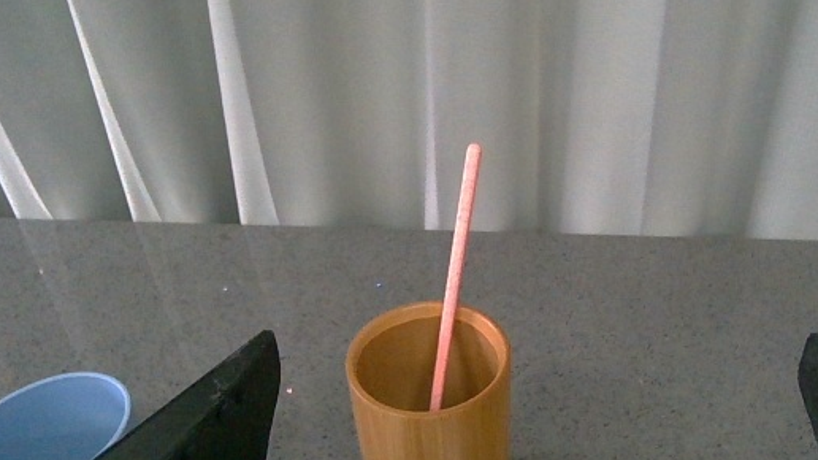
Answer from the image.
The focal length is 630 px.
The blue cup seen at [40, 433] is located 359 millimetres from the end effector's fingertips.
